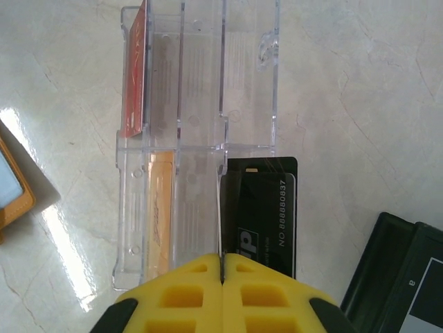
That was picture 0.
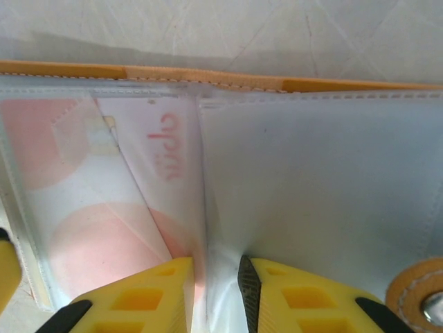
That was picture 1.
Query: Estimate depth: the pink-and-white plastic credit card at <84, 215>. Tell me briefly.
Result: 9.7 cm, roughly.
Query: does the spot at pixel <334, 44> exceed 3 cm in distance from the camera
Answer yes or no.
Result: Yes.
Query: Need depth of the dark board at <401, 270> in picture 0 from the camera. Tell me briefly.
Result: Around 17.7 cm.
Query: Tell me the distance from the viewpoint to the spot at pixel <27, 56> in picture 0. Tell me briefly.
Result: Close to 21.9 cm.
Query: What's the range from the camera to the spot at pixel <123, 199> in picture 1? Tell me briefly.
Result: Maybe 9.0 cm.
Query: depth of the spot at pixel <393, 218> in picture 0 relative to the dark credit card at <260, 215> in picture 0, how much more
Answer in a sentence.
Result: Depth difference is 9.6 cm.
